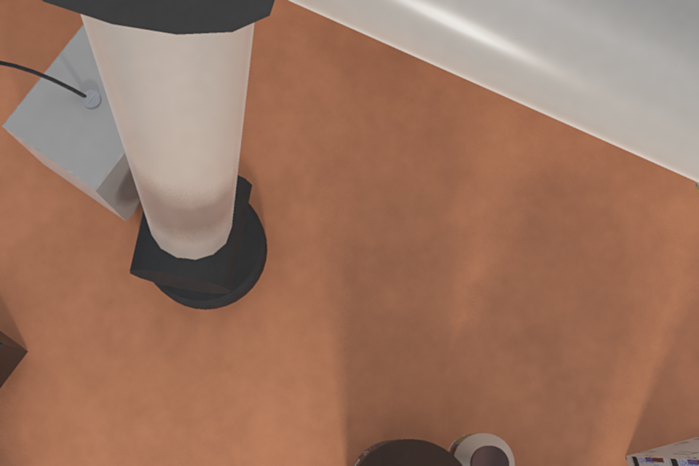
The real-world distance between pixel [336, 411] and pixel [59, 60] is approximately 39.8 cm.
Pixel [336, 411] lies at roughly 89.5 cm from the camera.
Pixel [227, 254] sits 80.5 cm from the camera.
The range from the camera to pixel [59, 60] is 83.9 cm.
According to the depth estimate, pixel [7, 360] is 87.2 cm from the camera.
